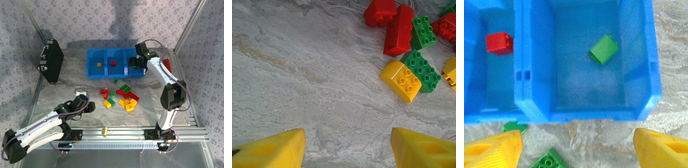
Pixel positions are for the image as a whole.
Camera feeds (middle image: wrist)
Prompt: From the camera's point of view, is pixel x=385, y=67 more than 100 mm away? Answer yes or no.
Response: yes

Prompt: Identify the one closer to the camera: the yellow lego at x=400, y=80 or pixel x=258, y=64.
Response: Going with pixel x=258, y=64.

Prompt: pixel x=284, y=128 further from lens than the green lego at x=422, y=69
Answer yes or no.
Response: no

